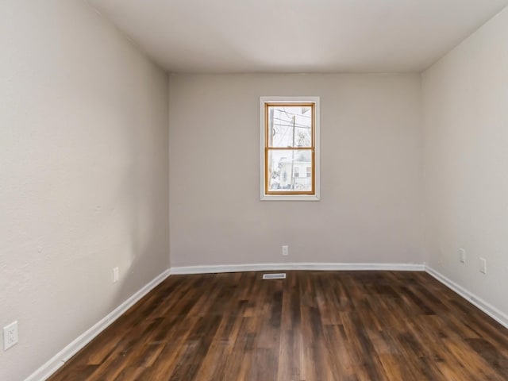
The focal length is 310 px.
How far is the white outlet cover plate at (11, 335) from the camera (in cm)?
169.8
